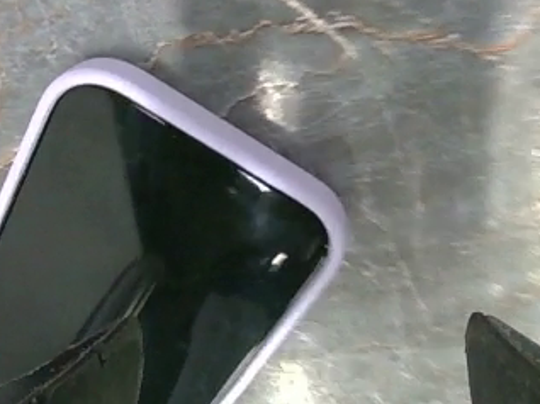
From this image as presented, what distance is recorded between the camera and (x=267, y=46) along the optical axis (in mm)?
145

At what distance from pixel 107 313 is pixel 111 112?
54mm

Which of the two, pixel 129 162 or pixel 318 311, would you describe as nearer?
pixel 129 162

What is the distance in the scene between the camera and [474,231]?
6.19 inches

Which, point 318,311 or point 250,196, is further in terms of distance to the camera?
point 318,311

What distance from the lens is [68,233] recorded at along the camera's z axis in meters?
0.159

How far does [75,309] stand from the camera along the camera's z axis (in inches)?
6.68

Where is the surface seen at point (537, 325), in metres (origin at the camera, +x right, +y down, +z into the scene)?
(0.069, 0.032, 0.167)

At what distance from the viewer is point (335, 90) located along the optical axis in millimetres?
147

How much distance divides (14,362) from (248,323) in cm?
6.7

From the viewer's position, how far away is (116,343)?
0.129m

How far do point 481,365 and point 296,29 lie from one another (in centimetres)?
7.9

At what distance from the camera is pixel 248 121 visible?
15.3cm

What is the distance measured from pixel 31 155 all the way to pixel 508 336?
10.8 cm

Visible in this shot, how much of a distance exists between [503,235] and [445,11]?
0.055 metres

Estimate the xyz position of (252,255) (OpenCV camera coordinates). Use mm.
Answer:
(-4, 13, 155)

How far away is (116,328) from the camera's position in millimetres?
134

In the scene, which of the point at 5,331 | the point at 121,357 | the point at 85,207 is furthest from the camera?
the point at 5,331

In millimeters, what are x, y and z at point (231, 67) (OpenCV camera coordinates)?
(-8, -29, 148)

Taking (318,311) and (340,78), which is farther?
(318,311)

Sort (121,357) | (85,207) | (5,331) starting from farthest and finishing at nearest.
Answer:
1. (5,331)
2. (85,207)
3. (121,357)

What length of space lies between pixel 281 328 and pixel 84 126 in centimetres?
6.6

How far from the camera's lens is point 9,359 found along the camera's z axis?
0.593ft
